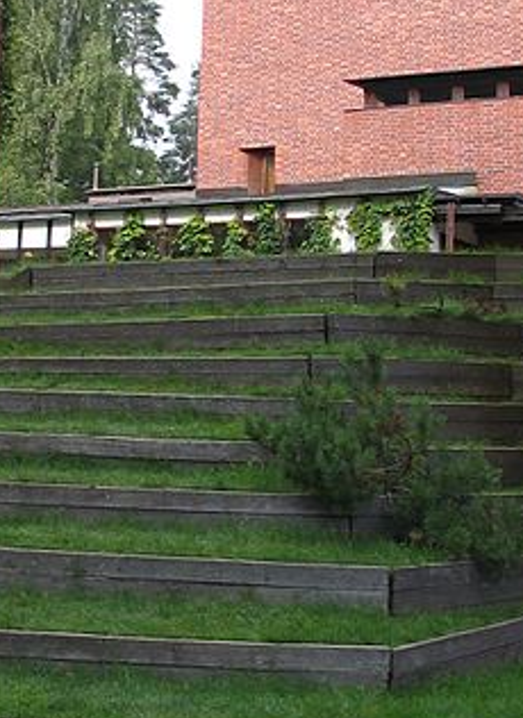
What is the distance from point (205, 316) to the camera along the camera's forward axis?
33.7 ft

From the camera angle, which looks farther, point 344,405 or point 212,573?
point 344,405

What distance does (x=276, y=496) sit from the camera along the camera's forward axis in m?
7.29

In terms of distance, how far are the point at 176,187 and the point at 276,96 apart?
14.9 ft

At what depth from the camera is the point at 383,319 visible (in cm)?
954

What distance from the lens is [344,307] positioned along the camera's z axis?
999cm

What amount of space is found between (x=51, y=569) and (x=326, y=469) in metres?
1.49

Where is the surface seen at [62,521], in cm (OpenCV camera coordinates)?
(-111, 91, 752)

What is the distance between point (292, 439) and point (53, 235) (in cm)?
1235

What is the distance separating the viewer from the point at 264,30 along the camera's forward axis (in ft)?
90.4

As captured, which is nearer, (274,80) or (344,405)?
(344,405)

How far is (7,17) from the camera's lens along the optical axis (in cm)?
1463

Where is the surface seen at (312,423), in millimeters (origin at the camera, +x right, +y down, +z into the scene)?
(272, 345, 7279)

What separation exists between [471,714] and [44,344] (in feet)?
18.6

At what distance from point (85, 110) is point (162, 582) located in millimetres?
31116

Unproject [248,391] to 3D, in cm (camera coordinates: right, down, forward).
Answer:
(-8, 22, 891)

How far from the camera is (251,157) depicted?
27.8 meters

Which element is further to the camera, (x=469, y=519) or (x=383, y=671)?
(x=469, y=519)

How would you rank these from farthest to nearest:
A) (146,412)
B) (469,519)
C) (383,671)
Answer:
1. (146,412)
2. (469,519)
3. (383,671)

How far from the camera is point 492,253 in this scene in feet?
36.2

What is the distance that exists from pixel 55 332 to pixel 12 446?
7.33 feet

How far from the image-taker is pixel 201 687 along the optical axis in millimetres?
5848

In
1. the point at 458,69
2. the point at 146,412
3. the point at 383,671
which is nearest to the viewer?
the point at 383,671
